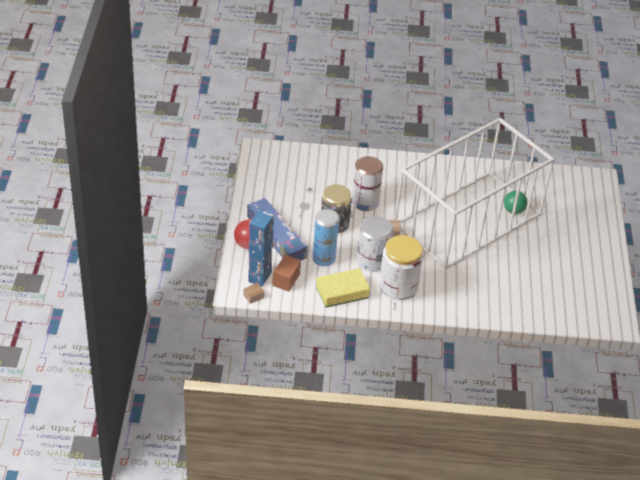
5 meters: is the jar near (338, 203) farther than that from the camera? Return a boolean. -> False
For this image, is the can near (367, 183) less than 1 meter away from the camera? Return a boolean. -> False
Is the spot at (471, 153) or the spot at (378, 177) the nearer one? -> The spot at (378, 177).
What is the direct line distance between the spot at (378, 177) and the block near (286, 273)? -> Approx. 0.33 meters.
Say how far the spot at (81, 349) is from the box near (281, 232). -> Approx. 0.93 meters.
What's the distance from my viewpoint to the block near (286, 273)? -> Approx. 2.86 meters.
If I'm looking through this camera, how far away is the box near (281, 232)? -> Approx. 2.95 meters.
